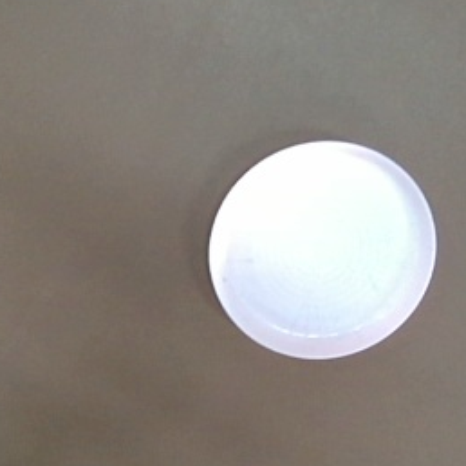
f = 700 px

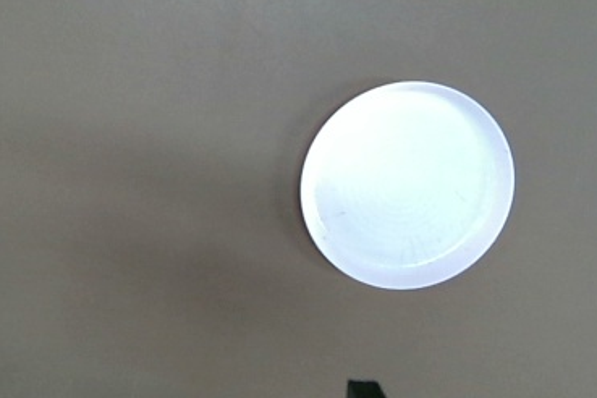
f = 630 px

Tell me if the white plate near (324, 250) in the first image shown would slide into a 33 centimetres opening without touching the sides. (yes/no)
Yes.

